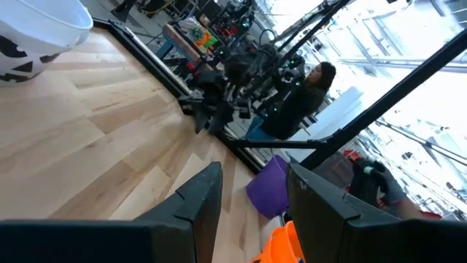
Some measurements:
Does aligning the hand with the orange basket at 282,249 involve moving right?
1. Yes
2. No
1.

Tell me the along-axis distance from the gripper's tips to the orange basket at 282,249.
1. 52.8 cm
2. 27.0 cm
3. 13.8 cm
3.

